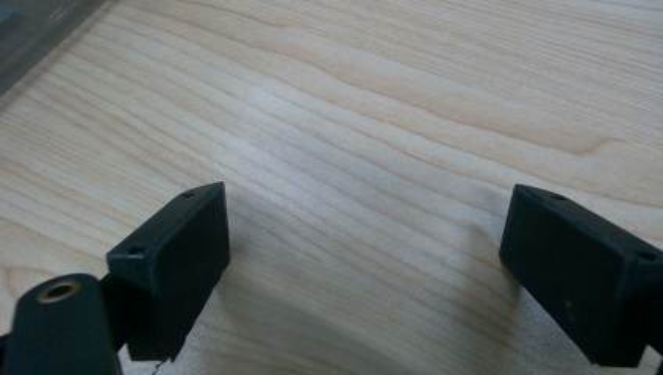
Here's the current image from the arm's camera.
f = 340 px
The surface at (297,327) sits 9.1 cm from the camera.
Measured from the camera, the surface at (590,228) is 6.4 cm away.
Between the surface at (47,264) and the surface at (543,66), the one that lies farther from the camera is the surface at (543,66).
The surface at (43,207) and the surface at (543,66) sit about 18.8 cm from each other.
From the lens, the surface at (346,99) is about 12.8 cm away.
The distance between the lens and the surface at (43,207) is 10.9 cm.
